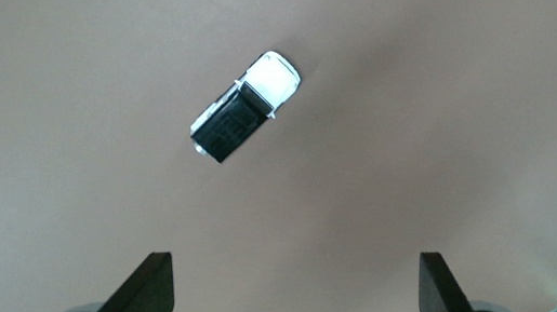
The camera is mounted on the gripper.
Work out how much the end effector should move sideways and vertically to point at the white jeep toy located at (243, 106). (Unit: mm) Reply in plain English. -> Slide 72 mm left and 35 mm up.
Find the depth of the white jeep toy located at (243, 106). (Unit: mm) Reply in plain English. -> It's roughly 430 mm from the lens.
